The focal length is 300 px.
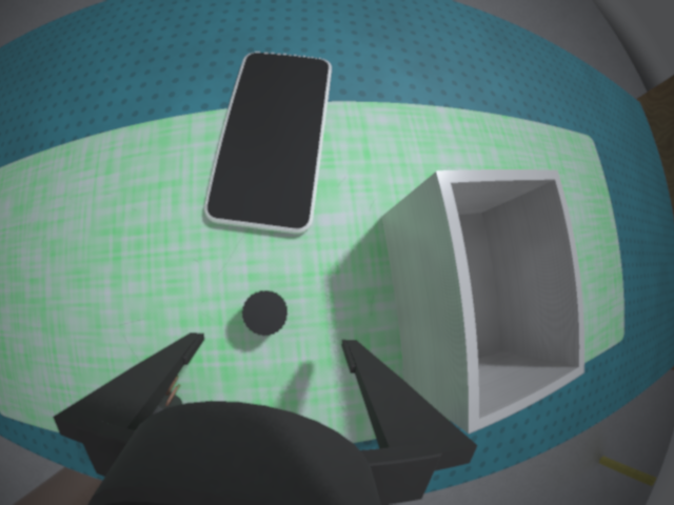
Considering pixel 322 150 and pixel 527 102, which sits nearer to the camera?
pixel 322 150

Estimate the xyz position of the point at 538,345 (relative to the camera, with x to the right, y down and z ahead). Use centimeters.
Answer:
(13.7, 6.1, 16.6)

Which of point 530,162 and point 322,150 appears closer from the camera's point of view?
point 322,150

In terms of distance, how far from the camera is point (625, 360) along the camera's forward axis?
0.799 feet

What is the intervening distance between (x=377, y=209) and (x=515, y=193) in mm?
94

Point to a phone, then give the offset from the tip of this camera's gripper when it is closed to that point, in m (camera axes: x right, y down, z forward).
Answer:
(271, 144), offset (-0.010, -0.120, 0.043)

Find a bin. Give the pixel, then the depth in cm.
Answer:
(504,286), 20.1 cm

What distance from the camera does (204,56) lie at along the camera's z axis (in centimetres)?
20.4

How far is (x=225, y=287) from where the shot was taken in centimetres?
18.3

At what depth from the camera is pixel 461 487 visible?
1.053 meters

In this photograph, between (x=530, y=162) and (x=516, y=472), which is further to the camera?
(x=516, y=472)

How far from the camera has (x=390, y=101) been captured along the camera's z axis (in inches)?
8.78

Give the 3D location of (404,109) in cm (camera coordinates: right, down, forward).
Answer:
(5.8, -11.5, 22.3)

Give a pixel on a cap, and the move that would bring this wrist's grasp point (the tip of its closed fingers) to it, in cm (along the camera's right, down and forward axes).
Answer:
[264,312], offset (-0.6, -1.3, 0.9)

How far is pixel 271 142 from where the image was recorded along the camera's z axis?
0.193 meters

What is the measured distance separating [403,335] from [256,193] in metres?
0.133

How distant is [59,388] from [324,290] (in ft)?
0.751

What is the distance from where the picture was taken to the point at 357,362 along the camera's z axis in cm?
12.8

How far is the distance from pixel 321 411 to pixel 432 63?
0.306 meters

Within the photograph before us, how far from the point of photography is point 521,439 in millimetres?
206
